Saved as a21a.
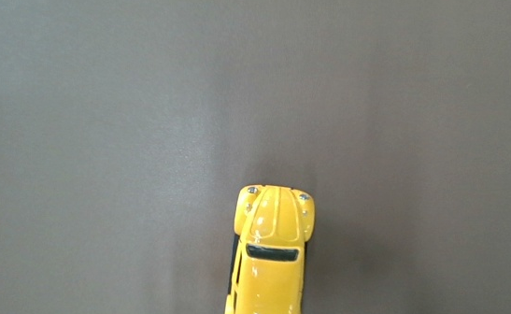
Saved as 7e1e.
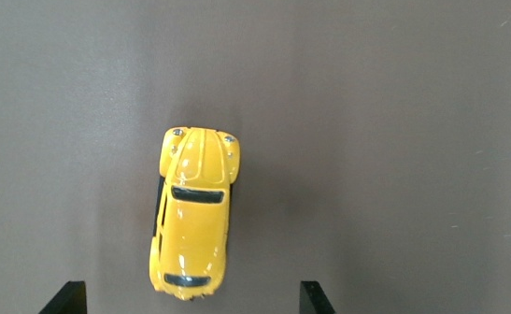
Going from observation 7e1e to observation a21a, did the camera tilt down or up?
Up.
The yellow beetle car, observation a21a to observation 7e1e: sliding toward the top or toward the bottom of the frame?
Toward the top.
